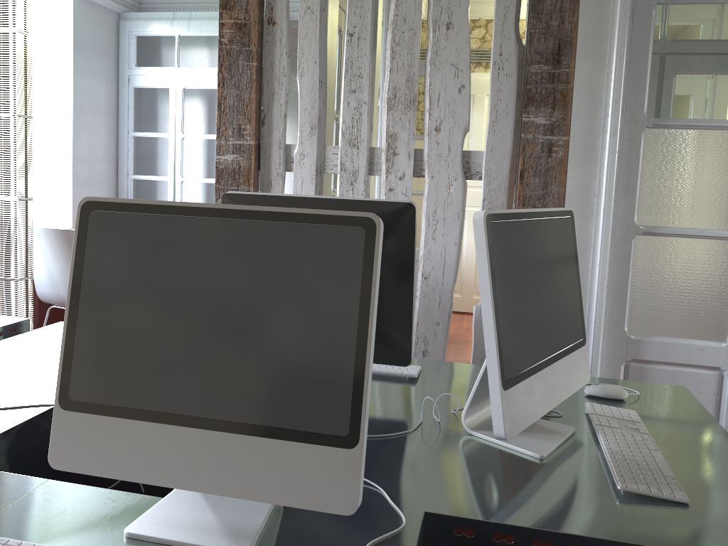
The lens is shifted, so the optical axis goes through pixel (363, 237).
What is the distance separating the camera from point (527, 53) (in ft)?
7.97

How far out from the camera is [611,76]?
7.74ft

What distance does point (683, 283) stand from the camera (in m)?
2.43

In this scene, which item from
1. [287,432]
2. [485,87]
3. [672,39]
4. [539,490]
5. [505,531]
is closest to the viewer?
[287,432]

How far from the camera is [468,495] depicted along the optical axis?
1079 millimetres

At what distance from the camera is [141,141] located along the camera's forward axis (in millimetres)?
6715

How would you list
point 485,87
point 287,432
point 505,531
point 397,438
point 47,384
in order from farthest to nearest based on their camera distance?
point 485,87 → point 47,384 → point 397,438 → point 505,531 → point 287,432

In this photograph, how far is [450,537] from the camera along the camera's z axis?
3.33 ft

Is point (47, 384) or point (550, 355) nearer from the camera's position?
point (550, 355)

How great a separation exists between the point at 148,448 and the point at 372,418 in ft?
1.95

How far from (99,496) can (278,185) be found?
5.98 ft

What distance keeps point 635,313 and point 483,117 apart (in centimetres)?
371

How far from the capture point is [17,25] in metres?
2.96

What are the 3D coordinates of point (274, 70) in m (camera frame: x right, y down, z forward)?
(-0.38, -0.72, 2.68)

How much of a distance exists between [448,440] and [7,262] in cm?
263

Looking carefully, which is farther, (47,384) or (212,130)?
(212,130)

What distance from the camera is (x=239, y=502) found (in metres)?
1.00

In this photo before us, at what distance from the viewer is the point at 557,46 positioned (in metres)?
2.40

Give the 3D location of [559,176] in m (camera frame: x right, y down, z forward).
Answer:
(0.76, -0.24, 2.44)

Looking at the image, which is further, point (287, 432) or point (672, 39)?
point (672, 39)

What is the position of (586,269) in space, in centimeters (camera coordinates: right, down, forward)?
(86, 12, 245)

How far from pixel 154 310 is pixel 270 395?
220 mm

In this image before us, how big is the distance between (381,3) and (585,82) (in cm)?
204
